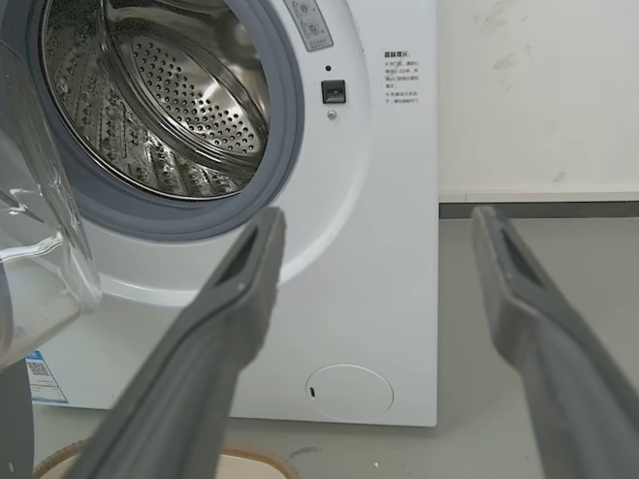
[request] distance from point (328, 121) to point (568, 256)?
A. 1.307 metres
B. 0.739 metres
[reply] B. 0.739 metres
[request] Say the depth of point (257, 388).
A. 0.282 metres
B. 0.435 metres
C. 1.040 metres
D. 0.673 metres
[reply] D. 0.673 metres
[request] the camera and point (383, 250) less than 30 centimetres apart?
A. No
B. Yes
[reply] A. No
